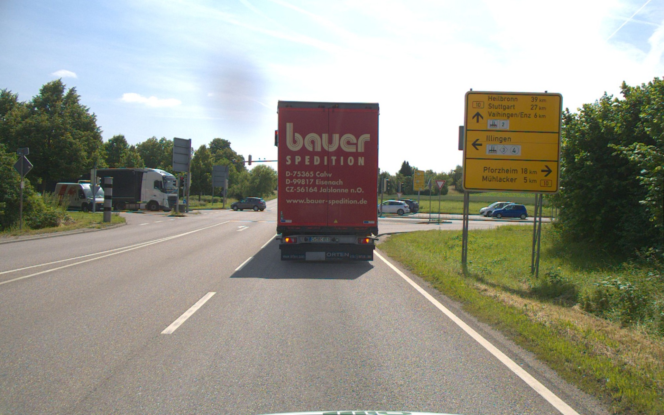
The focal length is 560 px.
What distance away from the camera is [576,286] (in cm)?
1234

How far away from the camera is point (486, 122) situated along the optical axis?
1477 centimetres

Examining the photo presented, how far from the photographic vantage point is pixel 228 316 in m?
7.50

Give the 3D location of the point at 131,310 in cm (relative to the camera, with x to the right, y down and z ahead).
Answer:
(-288, 142, 780)

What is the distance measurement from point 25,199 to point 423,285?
24.2 meters

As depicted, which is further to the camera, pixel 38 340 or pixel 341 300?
pixel 341 300

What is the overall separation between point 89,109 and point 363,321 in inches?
1745

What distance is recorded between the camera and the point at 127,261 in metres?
13.7

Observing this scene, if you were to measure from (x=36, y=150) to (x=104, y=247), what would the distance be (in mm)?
27498

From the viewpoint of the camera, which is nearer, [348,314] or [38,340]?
[38,340]

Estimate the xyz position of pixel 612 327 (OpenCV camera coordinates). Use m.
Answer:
(4.41, 1.89, 8.96)

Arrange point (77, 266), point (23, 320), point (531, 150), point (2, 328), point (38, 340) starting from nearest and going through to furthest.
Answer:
point (38, 340)
point (2, 328)
point (23, 320)
point (77, 266)
point (531, 150)

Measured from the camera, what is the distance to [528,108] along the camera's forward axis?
14656 millimetres

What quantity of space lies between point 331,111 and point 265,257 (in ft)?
14.1

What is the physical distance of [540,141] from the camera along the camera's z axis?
14655 mm

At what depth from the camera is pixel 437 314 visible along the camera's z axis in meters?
7.75

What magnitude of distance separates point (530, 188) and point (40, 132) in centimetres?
3786

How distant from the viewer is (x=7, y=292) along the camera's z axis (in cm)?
907

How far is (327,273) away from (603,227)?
850 cm

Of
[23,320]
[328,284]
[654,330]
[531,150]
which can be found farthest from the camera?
[531,150]

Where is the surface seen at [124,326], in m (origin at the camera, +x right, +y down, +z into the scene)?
(-2.59, 1.42, 6.80)

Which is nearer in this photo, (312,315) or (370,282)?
(312,315)

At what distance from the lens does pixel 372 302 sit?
28.6 ft
